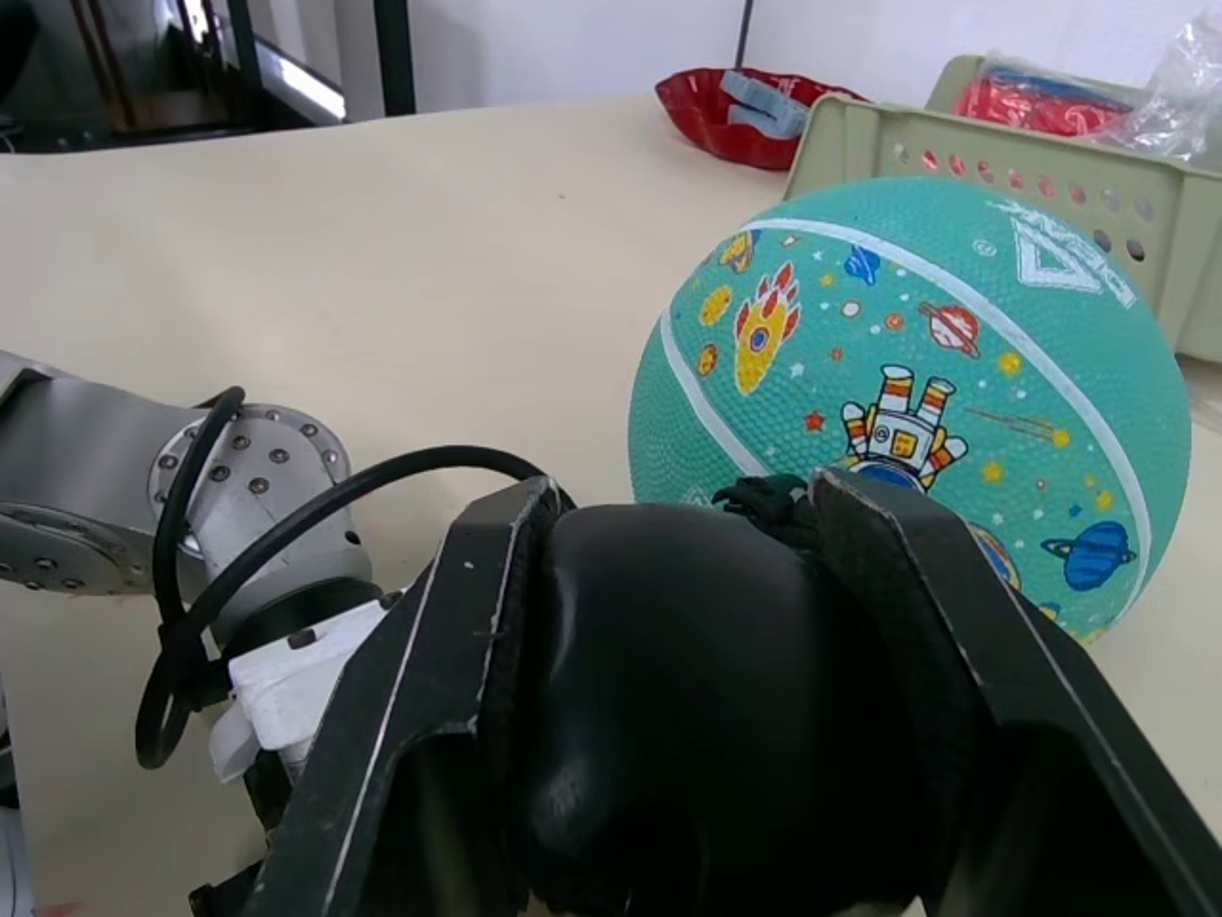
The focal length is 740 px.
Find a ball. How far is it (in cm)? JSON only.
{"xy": [923, 335], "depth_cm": 18.4}
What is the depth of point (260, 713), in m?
0.17
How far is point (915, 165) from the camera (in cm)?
50.7
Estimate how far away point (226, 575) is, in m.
0.18
